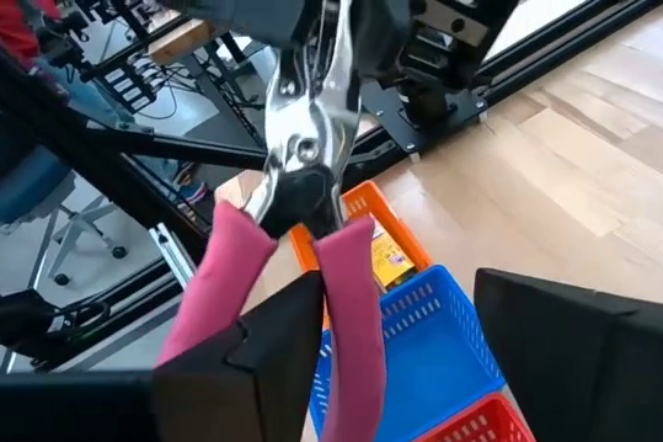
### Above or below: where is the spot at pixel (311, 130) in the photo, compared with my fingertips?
above

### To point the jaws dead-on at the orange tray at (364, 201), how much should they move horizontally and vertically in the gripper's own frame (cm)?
left: 1.4 cm and down: 8.7 cm

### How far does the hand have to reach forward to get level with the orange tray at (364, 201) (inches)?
approx. 13.5 in

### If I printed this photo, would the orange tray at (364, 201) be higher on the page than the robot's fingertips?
yes

